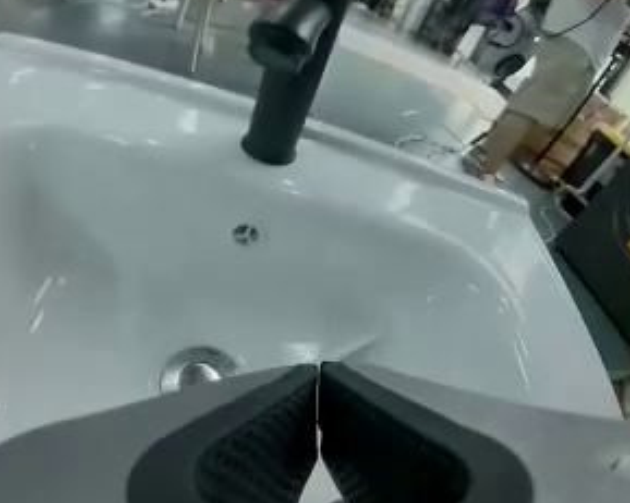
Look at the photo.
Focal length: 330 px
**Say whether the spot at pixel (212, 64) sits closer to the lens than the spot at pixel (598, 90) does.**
yes

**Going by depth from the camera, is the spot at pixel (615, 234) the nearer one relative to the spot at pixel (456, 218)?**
no

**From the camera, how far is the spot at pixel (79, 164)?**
0.6 ft

